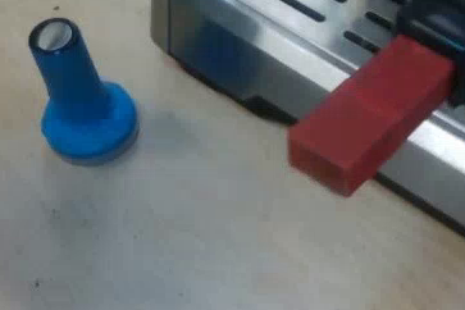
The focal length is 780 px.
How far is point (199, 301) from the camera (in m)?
0.370
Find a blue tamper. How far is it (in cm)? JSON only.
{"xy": [78, 95], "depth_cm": 39.2}
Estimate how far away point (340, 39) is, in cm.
36.6
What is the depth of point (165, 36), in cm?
42.3
